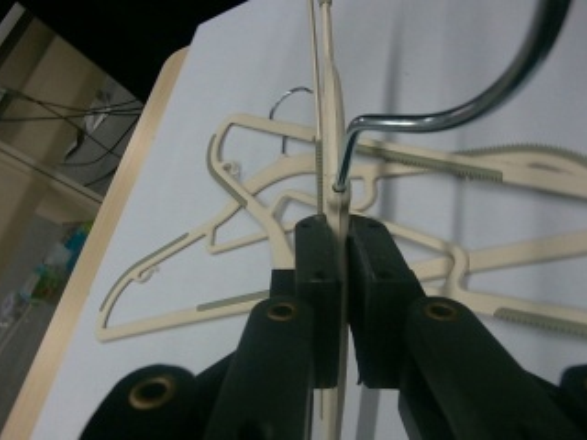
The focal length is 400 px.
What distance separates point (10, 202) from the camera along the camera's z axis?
138.3 centimetres

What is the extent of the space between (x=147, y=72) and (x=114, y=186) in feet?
3.040

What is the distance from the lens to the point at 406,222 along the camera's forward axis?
254 millimetres

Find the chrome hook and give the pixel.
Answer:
(466, 105)

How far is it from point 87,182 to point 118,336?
6.041ft

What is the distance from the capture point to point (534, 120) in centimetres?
23.6

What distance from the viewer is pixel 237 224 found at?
34.1cm

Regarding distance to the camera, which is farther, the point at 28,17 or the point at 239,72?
the point at 28,17

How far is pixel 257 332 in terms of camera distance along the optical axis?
6.6cm

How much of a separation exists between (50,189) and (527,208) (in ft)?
5.525

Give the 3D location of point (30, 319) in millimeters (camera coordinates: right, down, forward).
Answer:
(-1165, 443, 1784)

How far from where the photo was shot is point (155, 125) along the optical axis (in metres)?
0.542

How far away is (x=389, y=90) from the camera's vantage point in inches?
12.26

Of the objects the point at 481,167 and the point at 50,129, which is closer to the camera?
the point at 481,167

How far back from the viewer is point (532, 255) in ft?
0.669

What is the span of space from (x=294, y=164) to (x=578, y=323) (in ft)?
0.732

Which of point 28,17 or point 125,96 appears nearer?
point 28,17

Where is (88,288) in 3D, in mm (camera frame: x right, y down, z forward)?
(-233, 78, 459)
